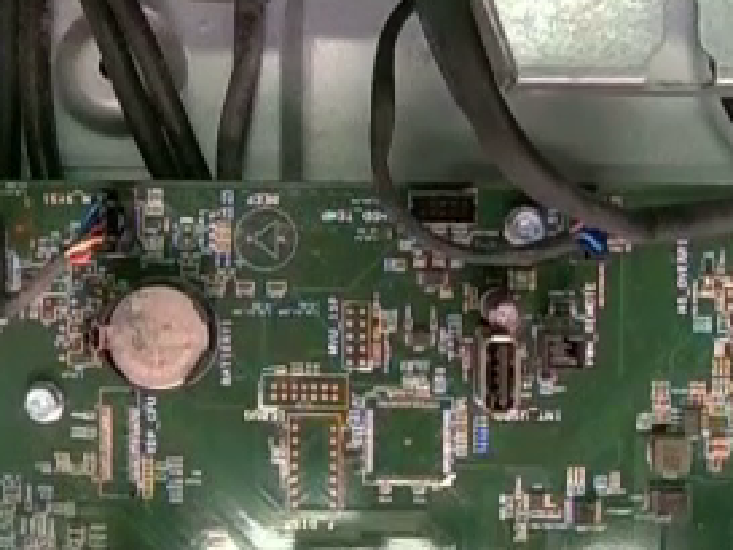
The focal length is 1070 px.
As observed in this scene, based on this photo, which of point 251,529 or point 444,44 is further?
point 251,529

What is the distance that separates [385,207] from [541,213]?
0.099ft

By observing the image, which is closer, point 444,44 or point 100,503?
point 444,44

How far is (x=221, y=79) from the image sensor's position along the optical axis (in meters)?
0.224

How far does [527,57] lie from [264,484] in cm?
11.6

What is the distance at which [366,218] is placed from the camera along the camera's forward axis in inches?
8.18

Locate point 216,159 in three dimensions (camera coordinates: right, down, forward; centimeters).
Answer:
(-3.2, -2.4, 22.2)

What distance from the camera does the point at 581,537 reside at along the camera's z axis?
0.211 metres

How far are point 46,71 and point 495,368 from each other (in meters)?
0.113

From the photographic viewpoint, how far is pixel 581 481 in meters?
0.210

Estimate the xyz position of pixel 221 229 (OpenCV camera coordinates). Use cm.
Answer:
(-2.9, -0.9, 20.9)

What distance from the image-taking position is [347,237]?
0.683ft

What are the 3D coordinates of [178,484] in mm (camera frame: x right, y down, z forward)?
(-37, 41, 212)

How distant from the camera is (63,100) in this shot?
22.4cm

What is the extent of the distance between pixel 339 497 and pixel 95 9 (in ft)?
0.360

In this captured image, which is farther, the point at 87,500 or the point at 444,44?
the point at 87,500

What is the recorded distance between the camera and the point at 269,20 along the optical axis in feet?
0.727

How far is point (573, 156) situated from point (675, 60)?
0.309 ft

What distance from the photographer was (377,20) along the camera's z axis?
219 mm

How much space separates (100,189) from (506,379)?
0.087 m

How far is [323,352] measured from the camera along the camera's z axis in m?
0.210
